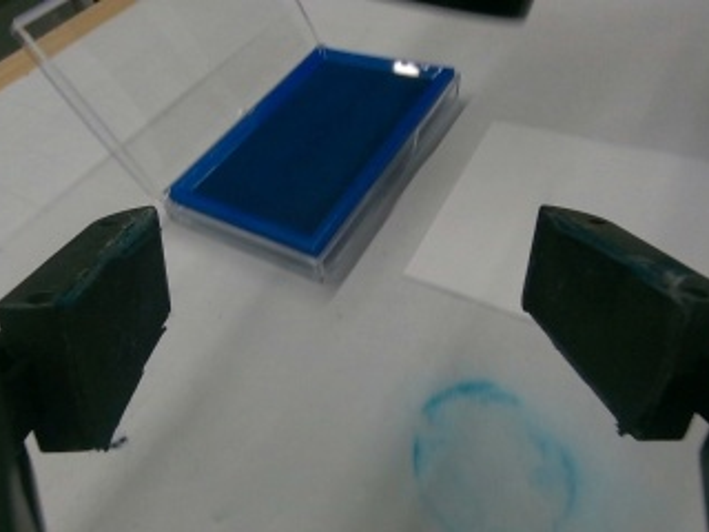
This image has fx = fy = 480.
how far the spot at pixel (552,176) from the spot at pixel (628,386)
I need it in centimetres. They're about 15.9 cm apart.
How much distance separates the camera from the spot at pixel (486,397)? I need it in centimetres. Depth: 15.8 cm.
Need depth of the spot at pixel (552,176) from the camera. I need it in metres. Approximately 0.217 m.
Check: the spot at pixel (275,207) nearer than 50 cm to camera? yes
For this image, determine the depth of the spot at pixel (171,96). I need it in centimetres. Roughly 29.7 cm from the viewpoint.
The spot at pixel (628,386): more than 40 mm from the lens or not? yes
